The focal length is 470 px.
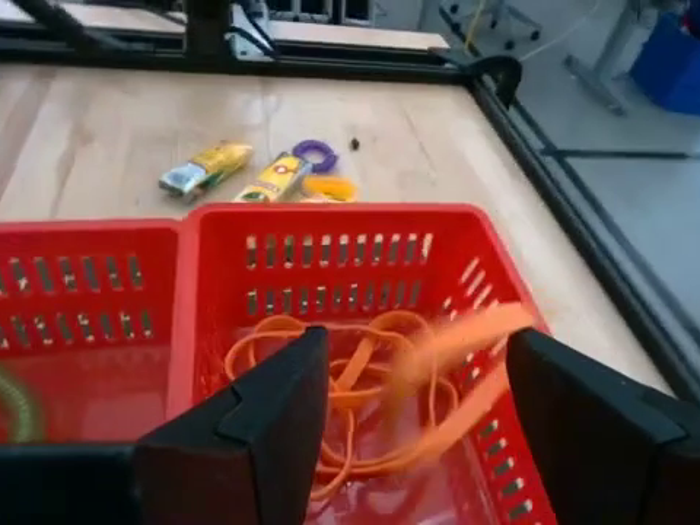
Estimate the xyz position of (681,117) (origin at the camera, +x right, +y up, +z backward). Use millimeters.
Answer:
(2095, 917, -2856)

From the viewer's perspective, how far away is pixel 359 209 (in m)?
0.18

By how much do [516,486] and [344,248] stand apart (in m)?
0.11

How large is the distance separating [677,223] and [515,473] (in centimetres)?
241.7

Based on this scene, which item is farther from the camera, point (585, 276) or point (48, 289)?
point (585, 276)

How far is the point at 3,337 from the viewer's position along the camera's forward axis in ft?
0.57

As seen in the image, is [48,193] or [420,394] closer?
[420,394]

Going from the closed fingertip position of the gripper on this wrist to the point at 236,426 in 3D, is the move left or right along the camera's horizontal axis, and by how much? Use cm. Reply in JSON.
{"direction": "left", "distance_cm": 3.0}

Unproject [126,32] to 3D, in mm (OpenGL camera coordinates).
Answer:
(-287, 295, -614)

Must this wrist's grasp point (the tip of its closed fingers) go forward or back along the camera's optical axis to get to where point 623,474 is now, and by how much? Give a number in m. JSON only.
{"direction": "back", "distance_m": 0.046}

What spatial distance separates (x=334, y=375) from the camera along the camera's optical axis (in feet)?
0.63

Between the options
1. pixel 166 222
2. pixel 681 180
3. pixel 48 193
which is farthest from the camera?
pixel 681 180

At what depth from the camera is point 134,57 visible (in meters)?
0.58

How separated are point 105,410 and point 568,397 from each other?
6.35 inches

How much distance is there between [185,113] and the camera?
548 mm

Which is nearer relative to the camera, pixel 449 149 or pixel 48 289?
pixel 48 289

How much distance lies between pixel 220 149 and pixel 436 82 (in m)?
0.36

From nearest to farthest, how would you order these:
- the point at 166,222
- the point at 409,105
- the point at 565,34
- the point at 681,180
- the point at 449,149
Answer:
the point at 166,222 → the point at 449,149 → the point at 409,105 → the point at 681,180 → the point at 565,34

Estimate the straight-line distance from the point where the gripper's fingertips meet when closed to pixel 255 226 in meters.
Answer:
0.09

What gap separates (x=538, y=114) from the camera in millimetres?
2618

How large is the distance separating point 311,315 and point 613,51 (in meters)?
3.41

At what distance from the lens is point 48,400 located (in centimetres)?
17.2

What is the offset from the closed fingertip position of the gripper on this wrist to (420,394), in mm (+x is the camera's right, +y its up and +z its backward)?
(14, -35, -84)

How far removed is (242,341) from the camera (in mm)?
184

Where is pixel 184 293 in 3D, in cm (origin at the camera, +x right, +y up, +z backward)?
(-4.9, -0.9, -14.2)

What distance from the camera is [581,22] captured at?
11.994 feet
